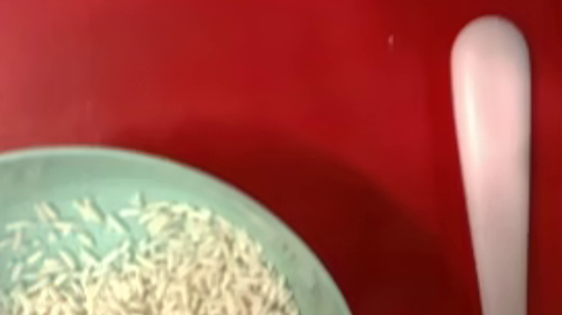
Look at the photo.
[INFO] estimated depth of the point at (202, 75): 0.181m
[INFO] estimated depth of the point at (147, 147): 0.182m
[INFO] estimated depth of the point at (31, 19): 0.177m
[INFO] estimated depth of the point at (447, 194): 0.188m
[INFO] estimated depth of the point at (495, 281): 0.183m
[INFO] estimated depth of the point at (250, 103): 0.182m
